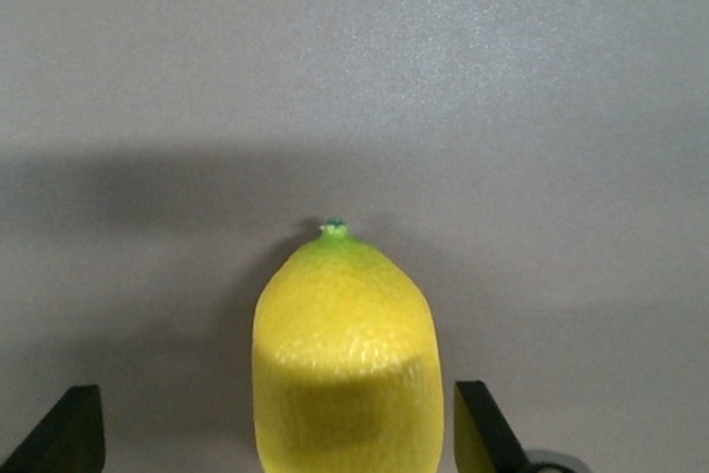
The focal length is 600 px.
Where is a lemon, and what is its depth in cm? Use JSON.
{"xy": [348, 376], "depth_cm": 15.2}
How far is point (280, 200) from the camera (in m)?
0.209
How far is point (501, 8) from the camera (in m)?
0.202
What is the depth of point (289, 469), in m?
0.160
